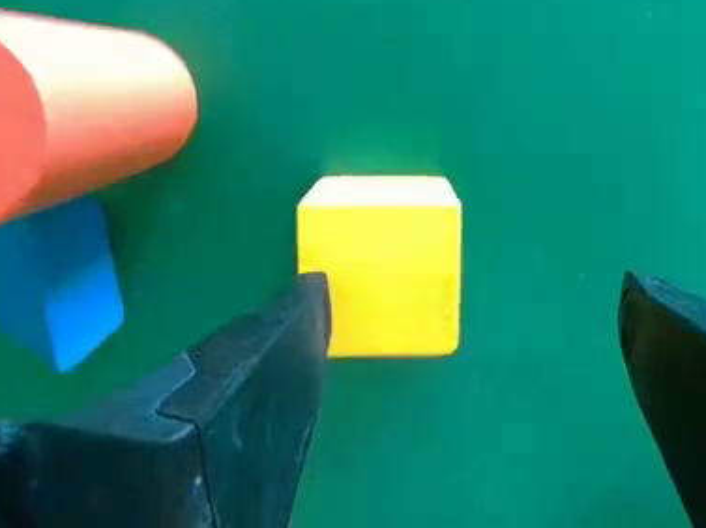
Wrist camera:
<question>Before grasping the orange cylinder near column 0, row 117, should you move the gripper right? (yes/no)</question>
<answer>No.</answer>
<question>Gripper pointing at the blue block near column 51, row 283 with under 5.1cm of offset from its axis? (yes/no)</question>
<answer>No.</answer>
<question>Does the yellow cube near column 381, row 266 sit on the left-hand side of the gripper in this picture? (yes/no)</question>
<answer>Yes.</answer>
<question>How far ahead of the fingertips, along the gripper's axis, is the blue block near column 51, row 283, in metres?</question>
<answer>0.008m.</answer>
